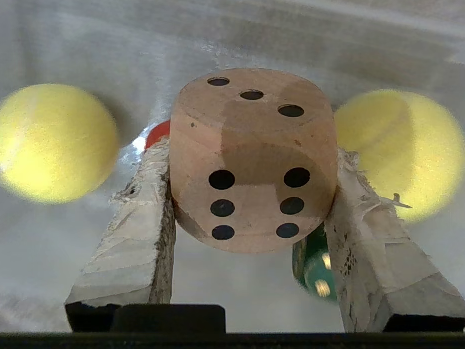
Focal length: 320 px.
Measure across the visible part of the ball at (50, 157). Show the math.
Real size ≈ 6.6 cm
Opposite edges: (50, 83), (50, 203)
Apparent size = 203 - 83 = 120 px
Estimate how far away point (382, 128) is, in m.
0.132
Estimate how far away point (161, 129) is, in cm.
17.1
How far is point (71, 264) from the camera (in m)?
0.281
